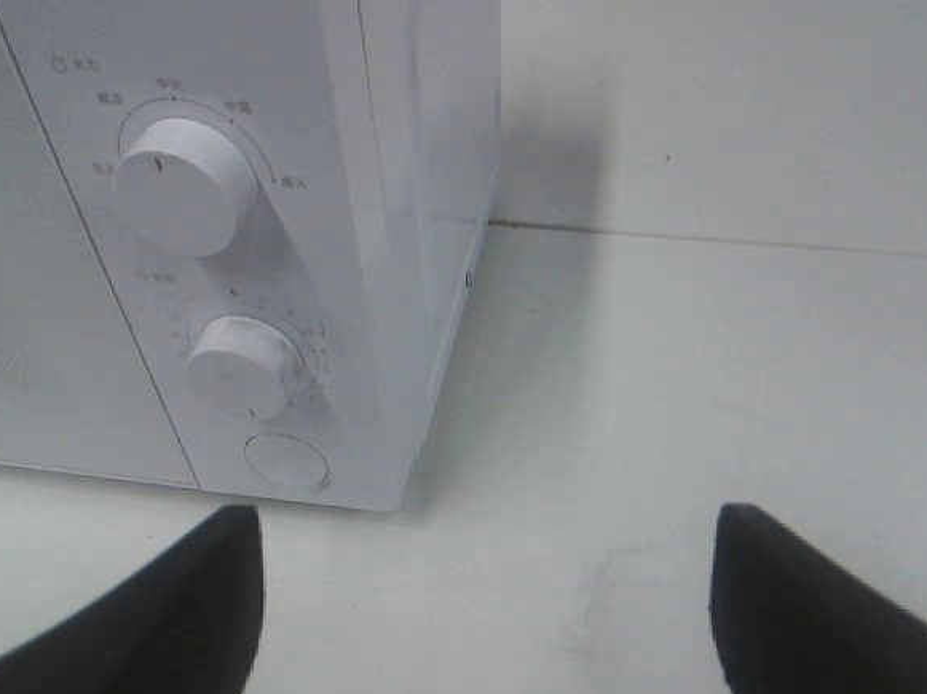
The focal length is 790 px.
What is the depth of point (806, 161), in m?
0.587
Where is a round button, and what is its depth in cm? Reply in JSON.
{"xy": [284, 461], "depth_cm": 33.4}
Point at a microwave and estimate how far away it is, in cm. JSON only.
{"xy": [235, 192], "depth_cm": 23.1}
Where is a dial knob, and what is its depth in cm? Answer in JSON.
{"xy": [185, 184], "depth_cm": 22.7}
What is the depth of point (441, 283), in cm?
38.4
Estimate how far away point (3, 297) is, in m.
0.295
